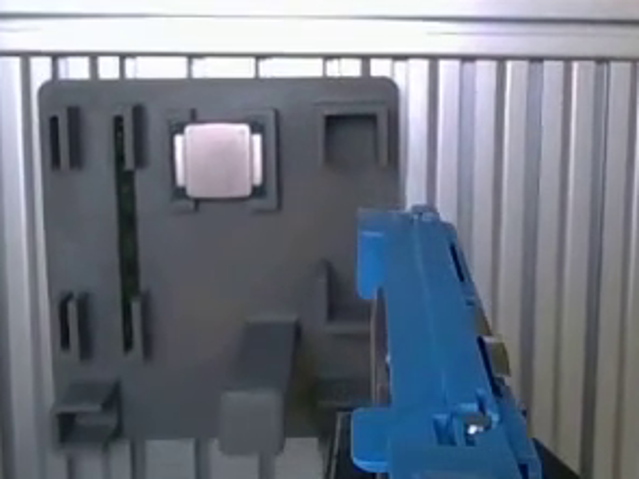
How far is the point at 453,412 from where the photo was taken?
0.441 feet

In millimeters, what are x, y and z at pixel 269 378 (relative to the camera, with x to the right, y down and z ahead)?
(-23, 65, 414)

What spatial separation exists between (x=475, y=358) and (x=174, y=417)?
1.289ft

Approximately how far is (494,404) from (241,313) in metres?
0.385

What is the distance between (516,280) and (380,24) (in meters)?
0.174

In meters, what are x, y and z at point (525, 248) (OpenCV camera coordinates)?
(0.125, 0.005, 0.517)

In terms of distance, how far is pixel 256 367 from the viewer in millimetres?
433

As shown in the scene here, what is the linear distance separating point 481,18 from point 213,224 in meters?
0.199

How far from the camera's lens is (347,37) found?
0.496 meters

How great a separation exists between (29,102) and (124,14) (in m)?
0.076

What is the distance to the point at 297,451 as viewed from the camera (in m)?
0.530

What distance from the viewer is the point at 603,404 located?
1.737ft

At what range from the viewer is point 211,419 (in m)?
0.521

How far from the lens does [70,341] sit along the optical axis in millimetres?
500

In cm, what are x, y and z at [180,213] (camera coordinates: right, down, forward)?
(-8.0, -1.5, 50.1)

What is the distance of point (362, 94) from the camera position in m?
0.499

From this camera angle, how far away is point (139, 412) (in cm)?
52.0

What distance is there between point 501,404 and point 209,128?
37.0 centimetres

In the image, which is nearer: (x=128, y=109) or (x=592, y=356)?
(x=128, y=109)
